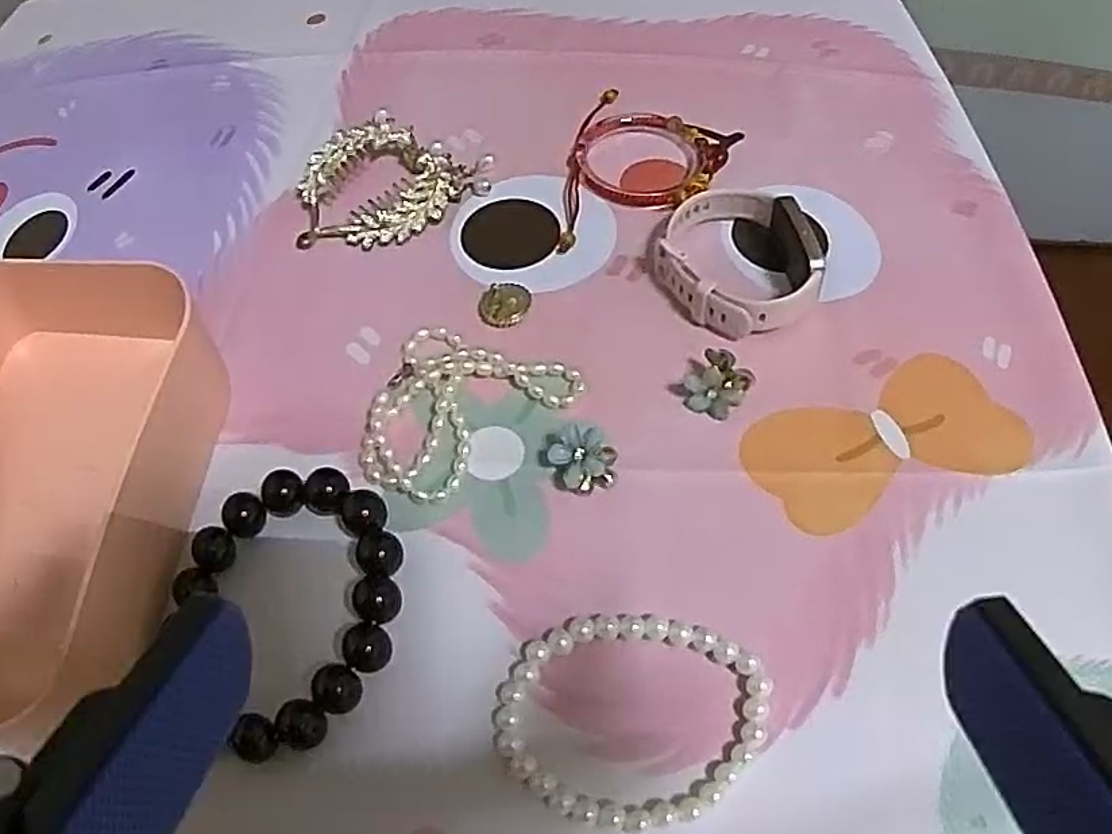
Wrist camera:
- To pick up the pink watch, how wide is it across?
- approximately 6.7 centimeters
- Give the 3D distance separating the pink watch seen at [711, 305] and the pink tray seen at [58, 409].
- approximately 26.3 centimeters
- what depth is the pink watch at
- approximately 30.2 centimeters
